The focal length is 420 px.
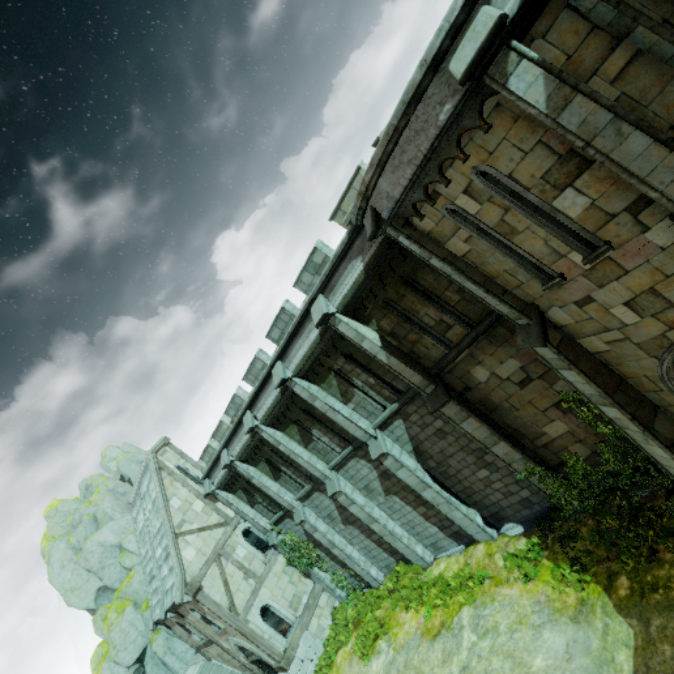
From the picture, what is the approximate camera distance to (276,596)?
70.4 ft

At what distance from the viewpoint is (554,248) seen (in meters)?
7.84

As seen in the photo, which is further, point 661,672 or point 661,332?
point 661,672

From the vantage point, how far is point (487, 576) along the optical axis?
46.0ft

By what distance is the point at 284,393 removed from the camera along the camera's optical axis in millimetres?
16329

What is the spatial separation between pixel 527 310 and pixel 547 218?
243 cm

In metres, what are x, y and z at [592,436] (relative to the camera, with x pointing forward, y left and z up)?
(12.18, -7.05, -2.77)

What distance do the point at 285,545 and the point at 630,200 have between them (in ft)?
71.7

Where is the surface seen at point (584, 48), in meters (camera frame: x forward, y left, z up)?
(6.05, -3.42, 4.01)

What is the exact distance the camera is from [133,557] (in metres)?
32.1

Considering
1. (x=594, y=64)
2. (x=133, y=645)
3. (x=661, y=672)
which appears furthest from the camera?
(x=133, y=645)

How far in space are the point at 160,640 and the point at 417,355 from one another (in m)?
30.4

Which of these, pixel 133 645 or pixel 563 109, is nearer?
pixel 563 109

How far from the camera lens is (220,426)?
86.0 feet

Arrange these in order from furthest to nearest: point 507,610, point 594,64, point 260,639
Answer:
1. point 260,639
2. point 507,610
3. point 594,64

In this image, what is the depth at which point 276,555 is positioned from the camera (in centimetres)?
2267

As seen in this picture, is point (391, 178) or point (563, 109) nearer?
point (563, 109)

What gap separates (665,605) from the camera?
936 cm

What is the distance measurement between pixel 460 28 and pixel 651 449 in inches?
375

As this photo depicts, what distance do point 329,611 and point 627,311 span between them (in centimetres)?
2101

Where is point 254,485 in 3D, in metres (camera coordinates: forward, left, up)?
(21.41, 4.34, -7.65)

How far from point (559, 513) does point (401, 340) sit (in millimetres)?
7219

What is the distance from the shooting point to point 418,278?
472 inches
